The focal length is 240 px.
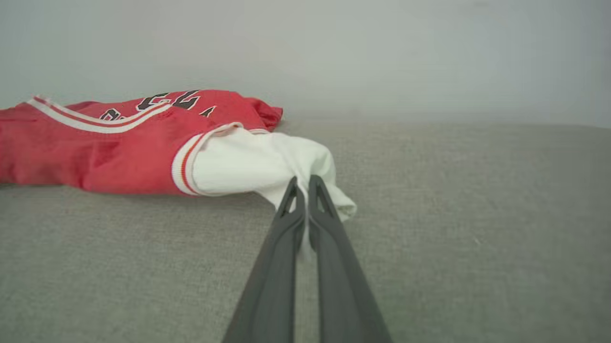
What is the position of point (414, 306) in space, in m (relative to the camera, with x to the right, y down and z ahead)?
(0.063, 0.078, 0.130)

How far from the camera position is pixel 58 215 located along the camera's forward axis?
0.632 ft

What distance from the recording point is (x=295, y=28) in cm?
30.5

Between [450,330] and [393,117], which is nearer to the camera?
[450,330]

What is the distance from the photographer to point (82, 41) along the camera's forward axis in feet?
1.143

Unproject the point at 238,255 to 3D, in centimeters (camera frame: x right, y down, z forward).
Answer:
(-4.4, 5.8, 15.7)

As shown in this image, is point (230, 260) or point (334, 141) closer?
point (230, 260)

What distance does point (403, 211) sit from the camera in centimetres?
17.3

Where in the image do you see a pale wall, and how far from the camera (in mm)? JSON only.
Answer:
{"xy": [334, 48], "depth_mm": 318}

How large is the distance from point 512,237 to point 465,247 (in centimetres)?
3.6

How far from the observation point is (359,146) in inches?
9.08

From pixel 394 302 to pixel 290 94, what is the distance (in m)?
0.325

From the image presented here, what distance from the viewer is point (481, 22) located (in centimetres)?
27.3

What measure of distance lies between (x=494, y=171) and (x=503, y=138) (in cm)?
6.0

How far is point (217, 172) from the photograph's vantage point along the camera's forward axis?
0.447 ft

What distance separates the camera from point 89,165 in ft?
0.661

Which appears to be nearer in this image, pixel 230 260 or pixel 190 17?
pixel 230 260

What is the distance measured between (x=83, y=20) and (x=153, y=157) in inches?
13.60
